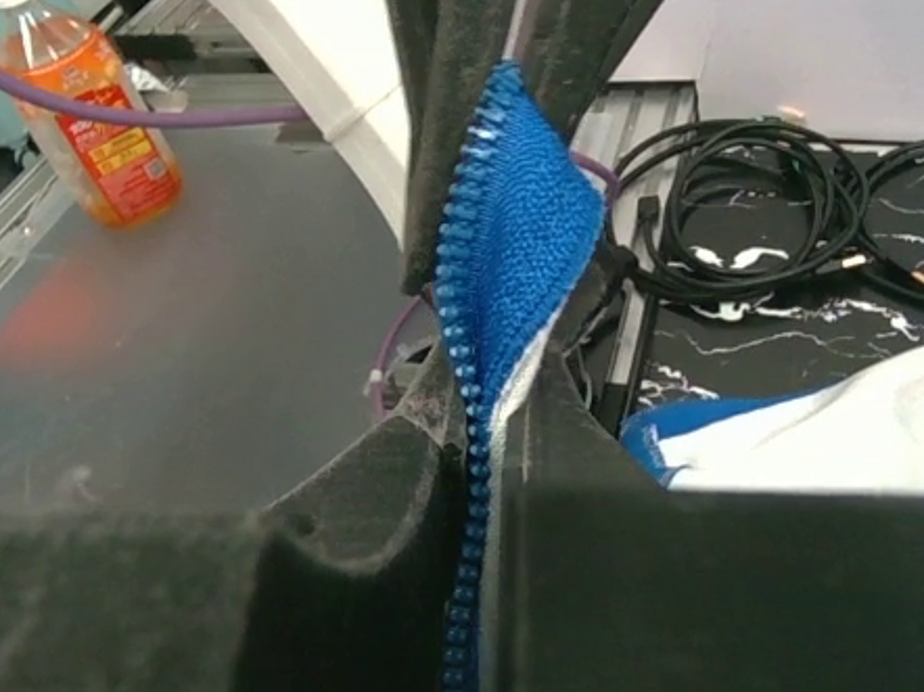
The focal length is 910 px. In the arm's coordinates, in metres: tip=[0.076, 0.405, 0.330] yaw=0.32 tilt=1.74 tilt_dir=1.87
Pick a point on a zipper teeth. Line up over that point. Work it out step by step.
Zipper teeth: at (463, 214)
Where the gripper would land: (499, 356)
Offset right in the picture ≈ 0.005 m (measured parallel to the ground, though from here the point appears left of the landing spot)
Offset up in the picture ≈ -0.021 m (measured parallel to the ground, though from here the point appears above the landing spot)
Picture right, in the arm's axes = (cos(yaw), sin(yaw)) = (cos(0.32), sin(0.32)) = (0.949, 0.315)
Picture up, in the arm's axes = (-sin(yaw), cos(yaw)) = (-0.315, 0.949)
Move = offset right × picture right + offset up × picture up = 0.005 × (0.949, 0.315) + (-0.021) × (-0.315, 0.949) = (0.011, -0.018) m
New position = tip + move = (0.076, 0.405) + (0.011, -0.018) = (0.087, 0.387) m
Distance to move = √(0.011² + (-0.018)²) = 0.021 m
Lined up before moving (within 0.02 m)? 0.021 ≥ 0.02, so no
